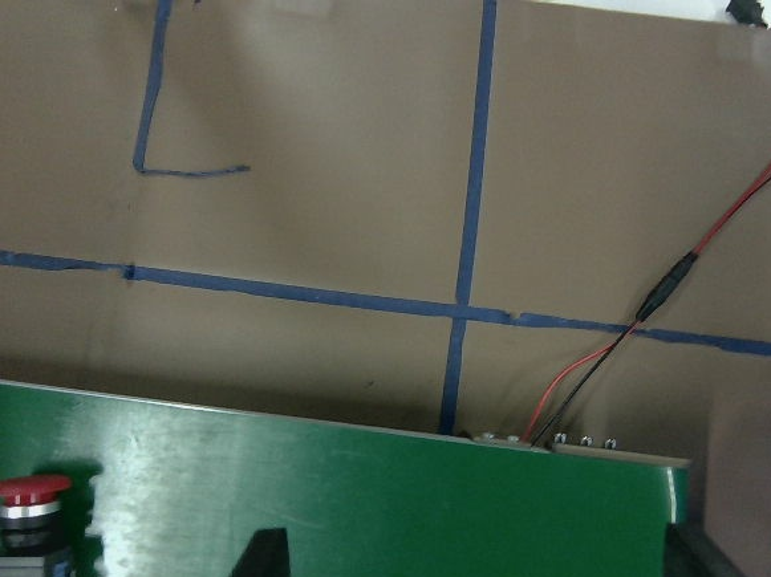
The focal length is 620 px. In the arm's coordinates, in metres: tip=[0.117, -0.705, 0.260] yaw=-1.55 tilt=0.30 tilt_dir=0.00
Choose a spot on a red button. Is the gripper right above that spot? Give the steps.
Red button: pixel (36, 490)
Where the gripper would land: (450, 485)
Gap right in the image ~ -0.228 m
Gap up in the image ~ 0.004 m
Image right, in the arm's axes = (cos(yaw), sin(yaw)) = (cos(-1.55), sin(-1.55)) = (0.021, -1.000)
Image up, in the arm's axes = (-sin(yaw), cos(yaw)) = (1.000, 0.021)
Move = gap right * image right + gap up * image up = -0.228 * (0.021, -1.000) + 0.004 * (1.000, 0.021) = (-0.001, 0.228) m
Target = tip + move = (0.117, -0.705) + (-0.001, 0.228) = (0.116, -0.477) m
Distance to move = sqrt((-0.001)**2 + 0.228**2) = 0.228 m
Lined up (within 0.02 m)? 0.228 >= 0.02, so no
